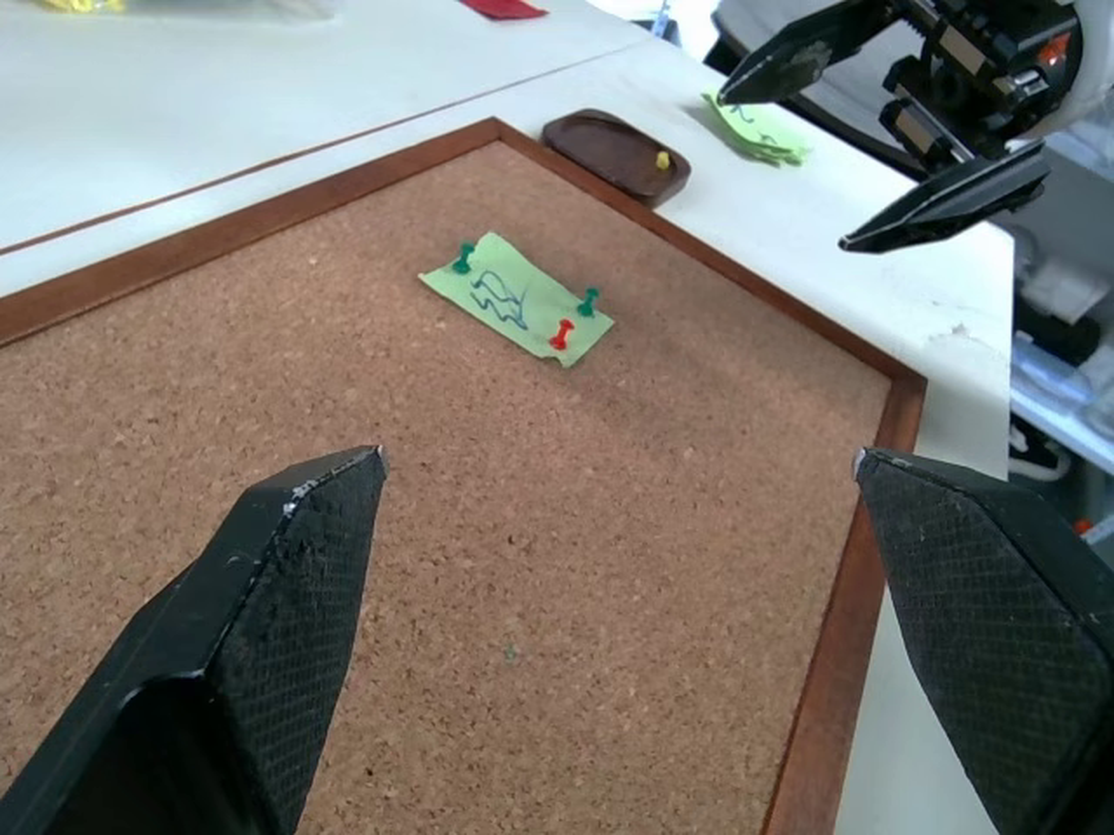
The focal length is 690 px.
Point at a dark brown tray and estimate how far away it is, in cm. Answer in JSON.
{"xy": [615, 152], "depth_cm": 45.1}
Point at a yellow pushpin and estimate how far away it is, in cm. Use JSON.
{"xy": [662, 160], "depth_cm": 45.5}
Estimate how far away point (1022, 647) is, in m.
0.066
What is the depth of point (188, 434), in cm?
20.5
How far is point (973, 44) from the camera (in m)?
0.240
